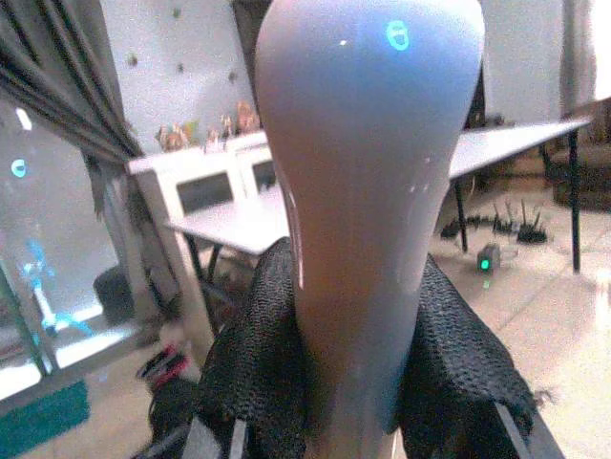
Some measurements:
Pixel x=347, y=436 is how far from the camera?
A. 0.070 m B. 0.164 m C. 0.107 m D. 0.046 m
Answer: A.
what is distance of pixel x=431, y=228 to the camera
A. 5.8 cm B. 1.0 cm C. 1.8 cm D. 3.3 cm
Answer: A.
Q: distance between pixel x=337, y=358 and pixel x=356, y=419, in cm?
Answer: 1.5 cm.
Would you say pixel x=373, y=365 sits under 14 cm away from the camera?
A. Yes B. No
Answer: A.
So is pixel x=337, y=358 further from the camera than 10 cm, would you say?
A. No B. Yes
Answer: A.
